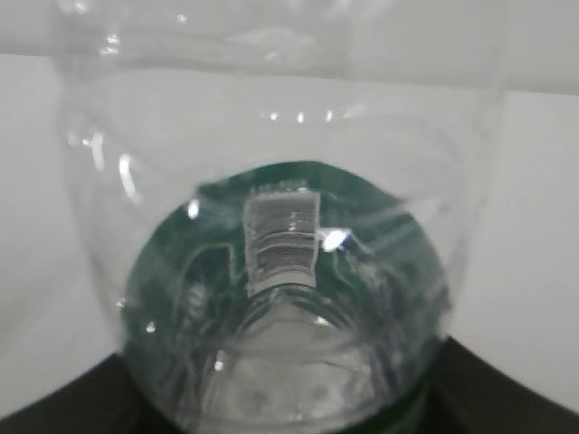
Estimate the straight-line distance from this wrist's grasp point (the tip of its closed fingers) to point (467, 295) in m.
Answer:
0.09

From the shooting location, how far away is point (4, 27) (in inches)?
18.08

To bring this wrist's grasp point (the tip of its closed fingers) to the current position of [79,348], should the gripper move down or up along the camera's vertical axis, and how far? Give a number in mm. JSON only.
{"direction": "down", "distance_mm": 30}

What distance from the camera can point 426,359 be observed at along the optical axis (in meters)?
0.08

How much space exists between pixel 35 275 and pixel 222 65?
0.25 metres

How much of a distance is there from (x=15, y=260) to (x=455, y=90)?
0.999 feet

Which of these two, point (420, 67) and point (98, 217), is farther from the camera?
point (420, 67)

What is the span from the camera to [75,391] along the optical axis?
70mm

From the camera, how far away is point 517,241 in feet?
0.66

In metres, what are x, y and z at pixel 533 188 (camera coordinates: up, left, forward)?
(0.006, -0.125, 0.231)

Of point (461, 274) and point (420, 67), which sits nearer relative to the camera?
point (461, 274)

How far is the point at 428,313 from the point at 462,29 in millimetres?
242

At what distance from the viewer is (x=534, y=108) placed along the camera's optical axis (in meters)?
0.30

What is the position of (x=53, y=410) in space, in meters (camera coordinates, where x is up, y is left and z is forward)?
(-0.030, 0.034, 0.064)

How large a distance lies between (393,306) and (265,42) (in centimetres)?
31.8

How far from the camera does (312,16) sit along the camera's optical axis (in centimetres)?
35.4

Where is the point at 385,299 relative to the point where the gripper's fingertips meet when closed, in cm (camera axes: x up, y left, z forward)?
(0.3, -2.3, -2.0)

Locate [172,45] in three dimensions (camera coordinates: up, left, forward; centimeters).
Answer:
(13.8, 10.6, 39.7)

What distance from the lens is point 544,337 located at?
6.30 inches

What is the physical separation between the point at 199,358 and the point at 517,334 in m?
0.12

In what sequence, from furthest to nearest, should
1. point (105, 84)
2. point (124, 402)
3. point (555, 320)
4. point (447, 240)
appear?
1. point (105, 84)
2. point (447, 240)
3. point (555, 320)
4. point (124, 402)

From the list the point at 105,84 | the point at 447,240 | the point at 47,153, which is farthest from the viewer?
the point at 105,84

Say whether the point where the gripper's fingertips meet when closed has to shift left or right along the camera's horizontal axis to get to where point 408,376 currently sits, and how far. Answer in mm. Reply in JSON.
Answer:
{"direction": "right", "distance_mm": 23}

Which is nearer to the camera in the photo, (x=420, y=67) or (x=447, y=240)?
(x=447, y=240)

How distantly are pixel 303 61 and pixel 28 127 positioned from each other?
0.711ft

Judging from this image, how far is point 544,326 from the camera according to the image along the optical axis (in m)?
0.16

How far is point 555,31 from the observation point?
1.035ft
